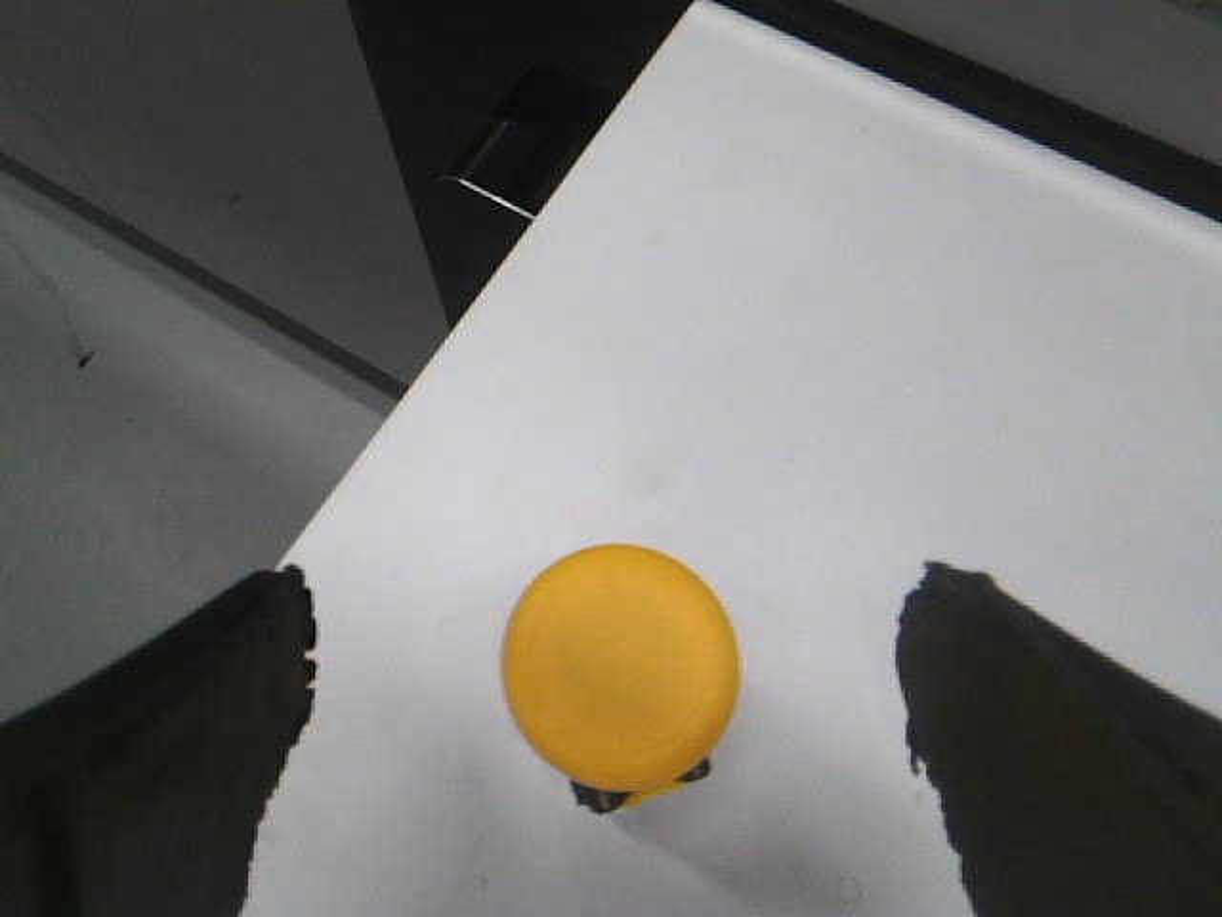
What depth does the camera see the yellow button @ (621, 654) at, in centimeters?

15.1

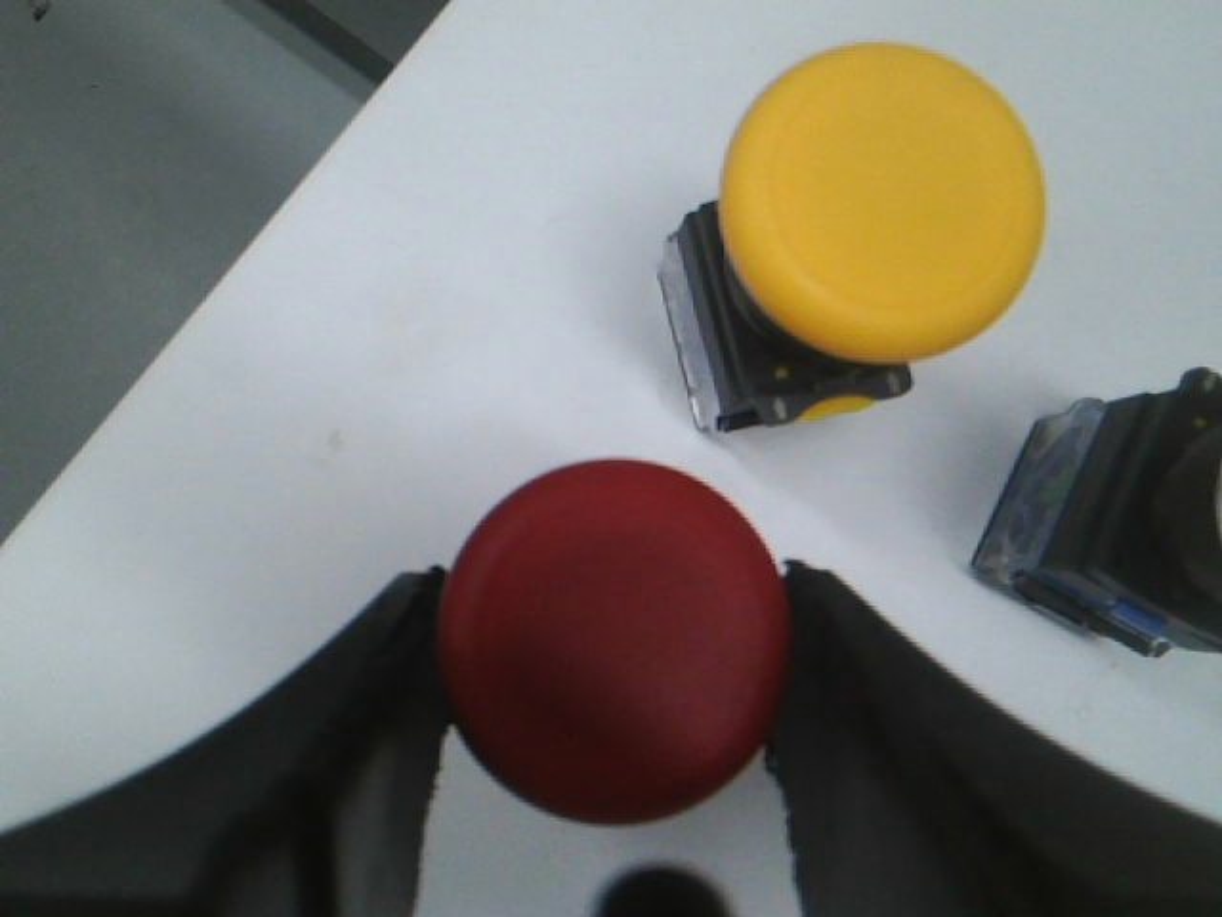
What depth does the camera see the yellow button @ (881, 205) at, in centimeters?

10.7

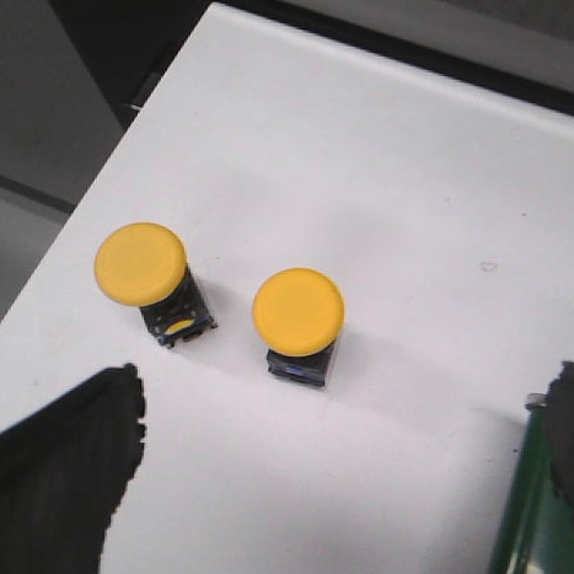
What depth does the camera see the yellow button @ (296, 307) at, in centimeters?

24.4

